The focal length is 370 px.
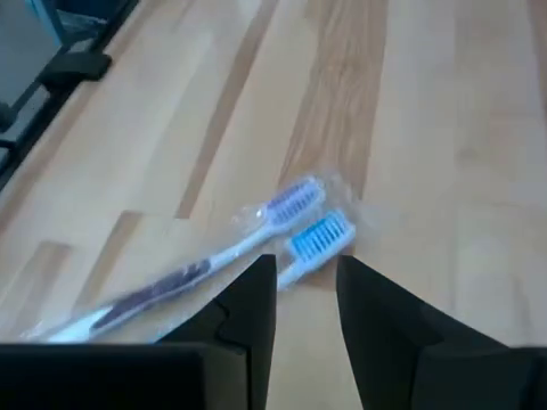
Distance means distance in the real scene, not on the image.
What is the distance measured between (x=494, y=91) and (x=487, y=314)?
0.131m

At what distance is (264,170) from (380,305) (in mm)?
145

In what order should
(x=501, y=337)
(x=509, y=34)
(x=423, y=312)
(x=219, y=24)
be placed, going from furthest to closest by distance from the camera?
(x=219, y=24) > (x=509, y=34) > (x=501, y=337) > (x=423, y=312)

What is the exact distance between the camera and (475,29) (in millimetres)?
241

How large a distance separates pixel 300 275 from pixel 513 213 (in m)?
0.102

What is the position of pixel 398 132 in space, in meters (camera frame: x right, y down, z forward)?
(0.070, -0.040, 0.206)

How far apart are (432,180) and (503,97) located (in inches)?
2.81

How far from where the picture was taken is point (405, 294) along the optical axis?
7.8 cm

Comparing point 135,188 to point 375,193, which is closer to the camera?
point 375,193

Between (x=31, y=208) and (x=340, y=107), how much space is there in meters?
0.201

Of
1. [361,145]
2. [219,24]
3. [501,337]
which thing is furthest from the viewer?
[219,24]

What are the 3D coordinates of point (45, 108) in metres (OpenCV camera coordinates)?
(-0.178, -0.075, 0.285)

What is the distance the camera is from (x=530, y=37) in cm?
22.7

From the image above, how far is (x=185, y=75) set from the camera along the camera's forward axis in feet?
0.898

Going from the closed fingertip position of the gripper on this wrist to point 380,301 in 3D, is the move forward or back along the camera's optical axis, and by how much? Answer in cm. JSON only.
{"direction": "back", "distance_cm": 3.5}

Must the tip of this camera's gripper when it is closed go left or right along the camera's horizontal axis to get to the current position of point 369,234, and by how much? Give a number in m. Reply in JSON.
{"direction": "right", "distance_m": 0.036}

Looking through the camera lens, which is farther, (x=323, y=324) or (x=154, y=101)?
(x=154, y=101)

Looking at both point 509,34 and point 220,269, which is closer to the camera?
point 220,269

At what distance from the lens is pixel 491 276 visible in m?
0.155

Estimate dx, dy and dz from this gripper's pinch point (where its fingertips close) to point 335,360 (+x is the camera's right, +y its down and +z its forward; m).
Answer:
(0.015, 0.044, 0.040)

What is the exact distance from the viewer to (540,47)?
0.221 metres

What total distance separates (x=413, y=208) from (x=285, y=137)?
0.085m

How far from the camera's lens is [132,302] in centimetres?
17.8

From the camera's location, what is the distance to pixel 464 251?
16.3 cm

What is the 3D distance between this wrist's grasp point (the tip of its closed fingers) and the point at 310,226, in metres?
0.072

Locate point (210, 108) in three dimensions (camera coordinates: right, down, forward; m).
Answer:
(-0.042, -0.065, 0.248)

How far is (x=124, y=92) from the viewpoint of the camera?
27.6 centimetres
